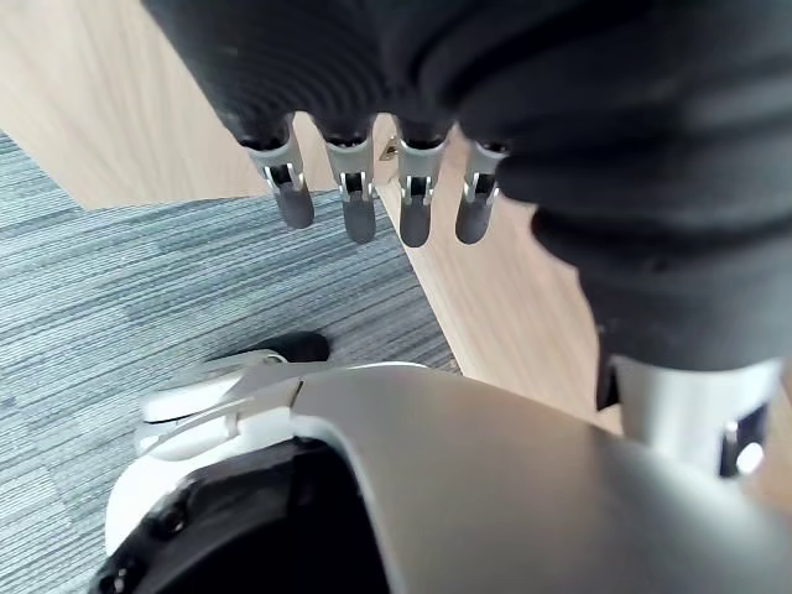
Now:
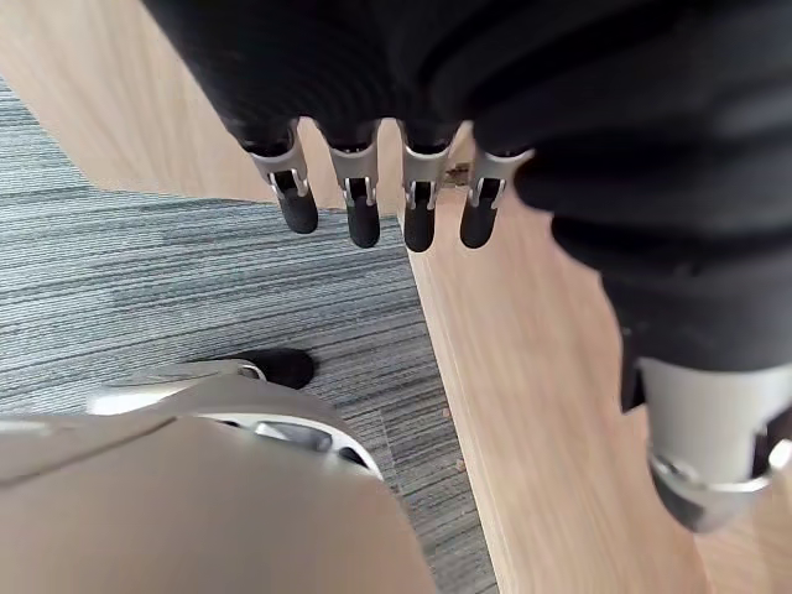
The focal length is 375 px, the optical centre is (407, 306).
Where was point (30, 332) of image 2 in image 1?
[56, 358]
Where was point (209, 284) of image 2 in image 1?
[215, 283]
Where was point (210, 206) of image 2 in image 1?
[197, 207]
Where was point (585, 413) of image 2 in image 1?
[575, 341]
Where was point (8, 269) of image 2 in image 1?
[17, 303]
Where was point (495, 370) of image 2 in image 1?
[492, 317]
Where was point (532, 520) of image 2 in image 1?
hidden
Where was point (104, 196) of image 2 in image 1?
[91, 215]
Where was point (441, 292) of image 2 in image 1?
[432, 255]
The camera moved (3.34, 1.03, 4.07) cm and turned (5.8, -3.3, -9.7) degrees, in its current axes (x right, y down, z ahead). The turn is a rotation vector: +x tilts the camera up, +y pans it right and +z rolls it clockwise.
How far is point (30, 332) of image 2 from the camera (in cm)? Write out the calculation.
Same point in image 1: (56, 358)
Lens distortion: small
Without the rotation = (56, 358) rotated by (-5.8, 3.3, 9.7) degrees = (84, 337)
Parallax in x = 84 - 30 = 54 px
Pixels from centre = 84 - 407 = -323 px
Depth = (focal length * move right - pixels from centre * move ahead) / parallax = (375 * 3.34 - (-323) * 4.07) / 54 = (1252.5 - (-1314.61)) / 54 = 2567.11 / 54 = 47.5 cm
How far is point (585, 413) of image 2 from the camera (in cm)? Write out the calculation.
Same point in image 1: (575, 341)
Lens distortion: small
Without the rotation = (575, 341) rotated by (-5.8, 3.3, 9.7) degrees = (593, 412)
Parallax in x = 593 - 585 = 8 px, too small to triangulate
Estimated depth ≈ 61.9 cm
